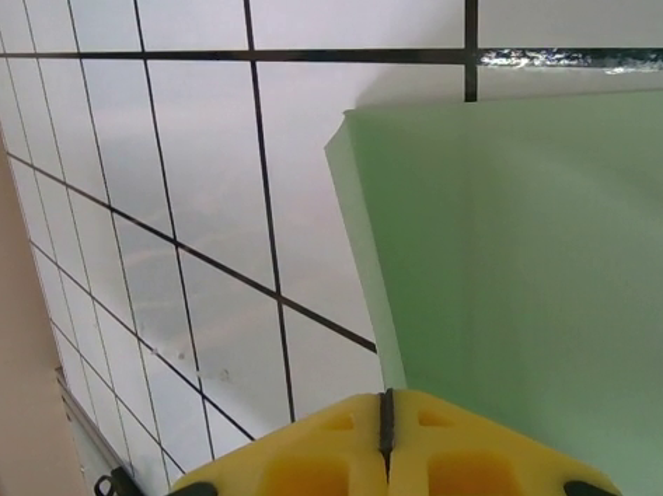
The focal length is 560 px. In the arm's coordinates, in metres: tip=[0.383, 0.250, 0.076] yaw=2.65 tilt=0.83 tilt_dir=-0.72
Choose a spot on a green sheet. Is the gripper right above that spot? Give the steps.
Green sheet: at (510, 226)
Going straight down, the gripper lands at: (571, 307)
Offset right in the picture ~ -0.018 m
Offset up in the picture ~ 0.017 m
Picture right, in the arm's axes = (cos(yaw), sin(yaw)) = (cos(2.65), sin(2.65)) = (-0.882, 0.472)
Picture up, in the arm's axes = (-sin(yaw), cos(yaw)) = (-0.472, -0.882)
Move = offset right * picture right + offset up * picture up = -0.018 * (-0.882, 0.472) + 0.017 * (-0.472, -0.882) = (0.008, -0.023) m
Target = tip + move = (0.383, 0.250) + (0.008, -0.023) = (0.391, 0.227) m
Length of the move = sqrt(0.008**2 + (-0.023)**2) = 0.024 m
Lined up (within 0.02 m)? 0.024 >= 0.02, so no
